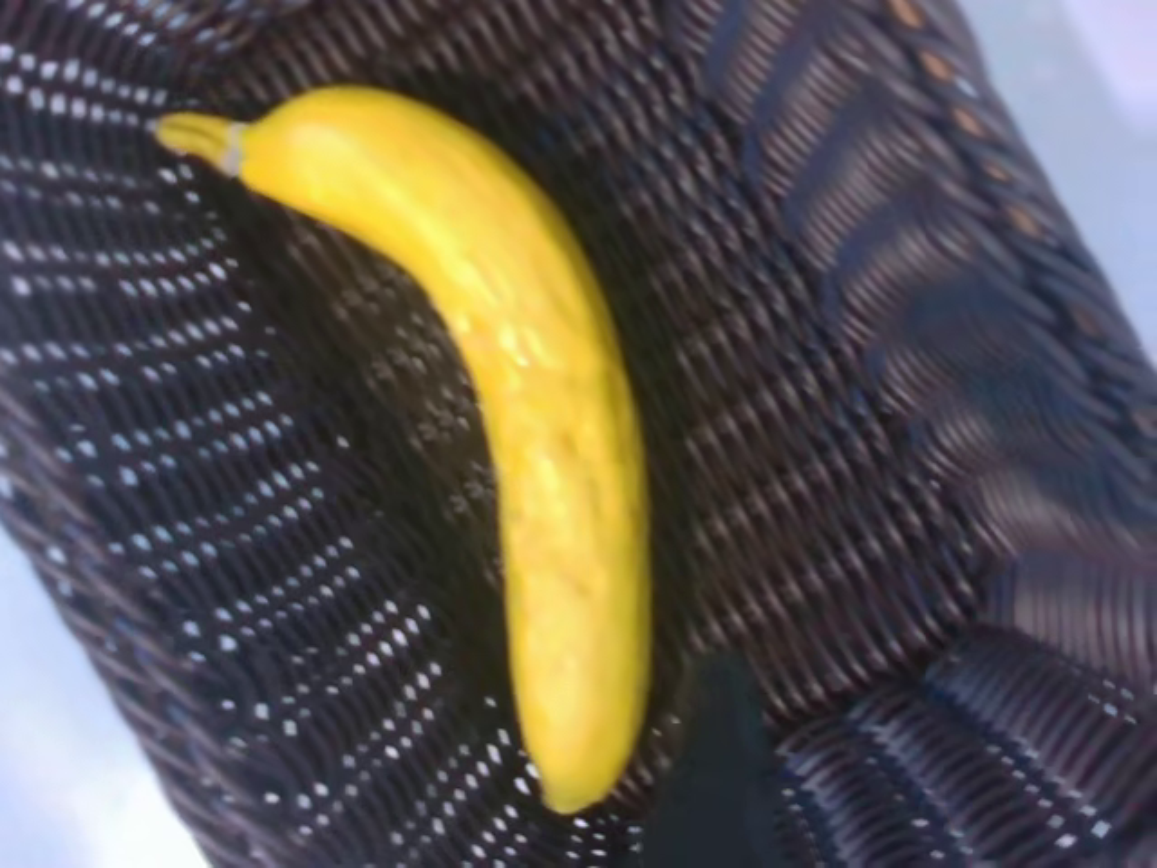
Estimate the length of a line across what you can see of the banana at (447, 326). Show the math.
Actual size ~ 17.5 cm
Edges: (311, 92), (649, 672)
Size in the image = sqrt((649 - 311)**2 + (672 - 92)**2) = 671 px
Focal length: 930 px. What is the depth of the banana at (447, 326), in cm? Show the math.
Distance from the camera = focal length * actual size / size in the image = 930 * 17.5 / 671 = 24.3 cm
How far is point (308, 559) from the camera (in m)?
0.244
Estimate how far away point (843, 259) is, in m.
0.237
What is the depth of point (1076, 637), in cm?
20.8
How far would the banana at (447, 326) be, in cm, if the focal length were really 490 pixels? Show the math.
Distance from the camera = focal length * actual size / size in the image = 490 * 17.5 / 671 = 12.8 cm
